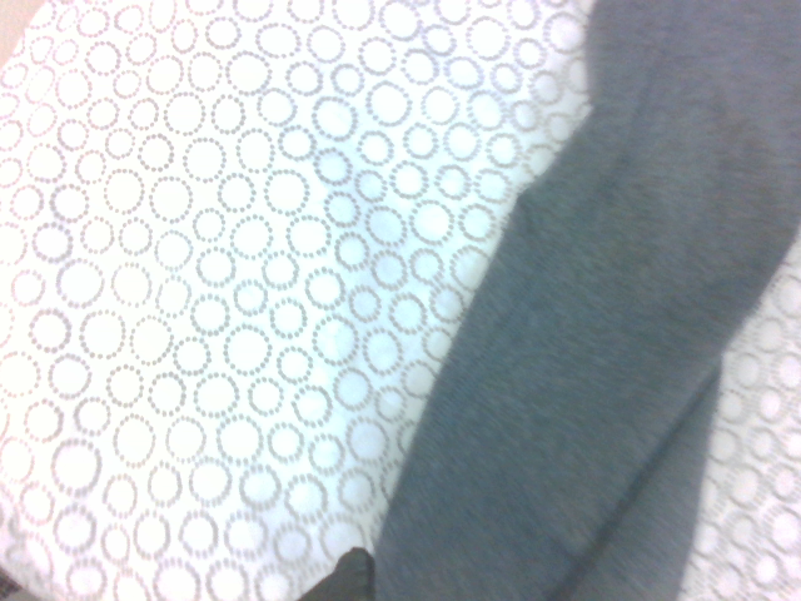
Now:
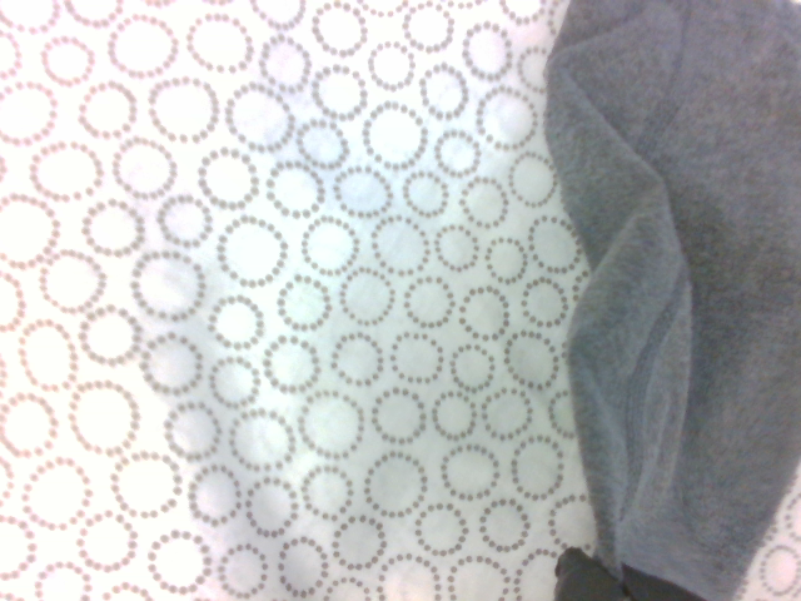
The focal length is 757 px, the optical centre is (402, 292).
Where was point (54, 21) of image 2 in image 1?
out of view
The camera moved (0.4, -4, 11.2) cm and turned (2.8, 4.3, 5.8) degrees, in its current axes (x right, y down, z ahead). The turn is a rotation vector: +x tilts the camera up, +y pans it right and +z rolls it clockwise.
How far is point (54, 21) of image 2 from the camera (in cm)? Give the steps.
Same point in image 1: out of view, so can't triangulate
Depth ~ 19.0 cm
